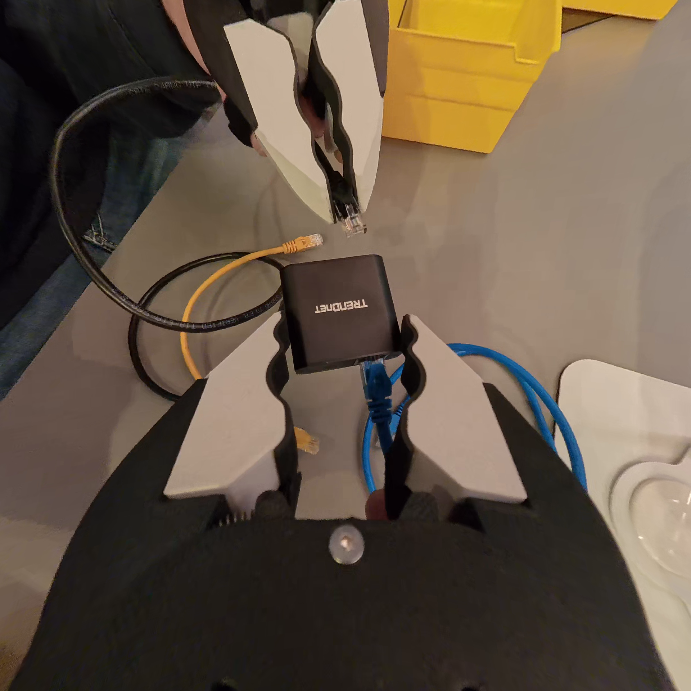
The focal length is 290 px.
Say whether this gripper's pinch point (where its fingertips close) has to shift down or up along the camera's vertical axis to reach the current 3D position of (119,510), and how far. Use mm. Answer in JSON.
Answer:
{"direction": "down", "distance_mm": 47}

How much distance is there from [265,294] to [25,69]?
0.273 m

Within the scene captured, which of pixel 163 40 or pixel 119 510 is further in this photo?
pixel 163 40

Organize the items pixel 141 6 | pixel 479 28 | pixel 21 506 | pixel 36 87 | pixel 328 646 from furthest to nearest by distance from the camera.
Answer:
pixel 479 28 → pixel 36 87 → pixel 21 506 → pixel 141 6 → pixel 328 646

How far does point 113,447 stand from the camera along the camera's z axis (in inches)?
9.37

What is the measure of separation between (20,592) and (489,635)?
328 mm

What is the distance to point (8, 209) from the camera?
0.900 ft

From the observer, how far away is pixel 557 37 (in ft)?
0.805

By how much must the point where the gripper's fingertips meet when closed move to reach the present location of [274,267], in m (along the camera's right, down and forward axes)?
(-0.073, -0.065, 0.142)

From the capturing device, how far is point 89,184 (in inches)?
12.85

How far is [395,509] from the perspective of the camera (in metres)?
0.106

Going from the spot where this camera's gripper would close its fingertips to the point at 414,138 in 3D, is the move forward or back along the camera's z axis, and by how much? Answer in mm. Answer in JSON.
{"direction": "forward", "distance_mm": 193}

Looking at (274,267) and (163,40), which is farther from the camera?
(274,267)

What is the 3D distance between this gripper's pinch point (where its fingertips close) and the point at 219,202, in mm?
265

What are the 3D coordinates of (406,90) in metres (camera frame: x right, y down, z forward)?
(0.063, -0.262, 0.298)

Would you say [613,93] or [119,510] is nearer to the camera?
[119,510]

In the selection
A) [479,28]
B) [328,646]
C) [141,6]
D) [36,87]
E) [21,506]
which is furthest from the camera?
[479,28]

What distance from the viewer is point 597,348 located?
10.46 inches

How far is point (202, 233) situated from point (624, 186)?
18.64 inches

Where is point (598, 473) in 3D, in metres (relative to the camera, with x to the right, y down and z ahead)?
(0.198, 0.101, 0.228)

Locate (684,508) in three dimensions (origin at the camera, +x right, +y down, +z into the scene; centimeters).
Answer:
(24.7, 11.9, 21.2)

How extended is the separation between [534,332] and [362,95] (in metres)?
0.239

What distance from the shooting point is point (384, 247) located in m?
0.304

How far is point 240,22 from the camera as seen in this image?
130mm

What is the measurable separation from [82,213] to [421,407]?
0.422 m

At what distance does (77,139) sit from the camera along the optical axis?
0.299m

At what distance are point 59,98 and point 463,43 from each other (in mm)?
374
